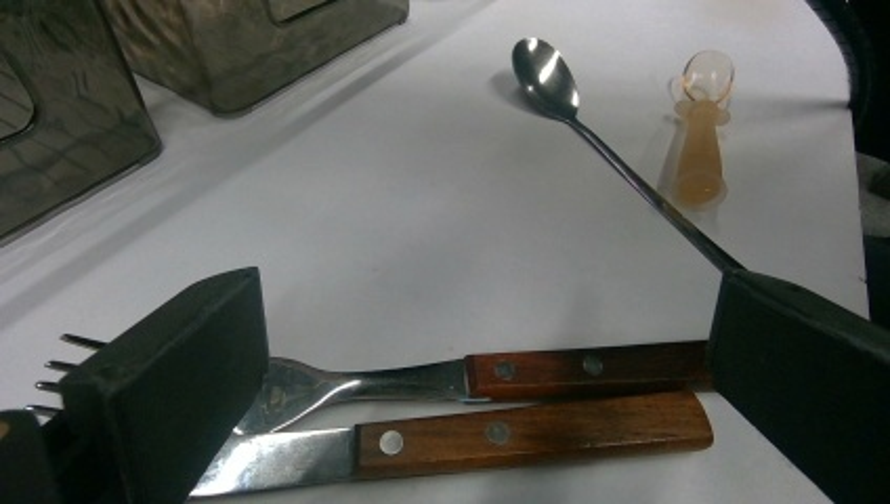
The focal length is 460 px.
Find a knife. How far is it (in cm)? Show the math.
Location: (551, 433)
Edge pixels: (447, 417), (452, 471)
Span in pixels = sqrt((452 - 447)**2 + (471 - 417)**2) = 54 px
True span ~ 1.3 cm
Distance from the camera = focal length * true span / span in pixels = 460 * 1.3 / 54 = 11.1 cm
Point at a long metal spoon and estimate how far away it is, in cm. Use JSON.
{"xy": [542, 72], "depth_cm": 23.4}
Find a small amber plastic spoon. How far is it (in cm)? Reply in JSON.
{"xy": [700, 185], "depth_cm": 19.2}
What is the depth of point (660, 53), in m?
0.300
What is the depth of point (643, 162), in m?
0.218
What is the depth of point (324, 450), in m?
0.115
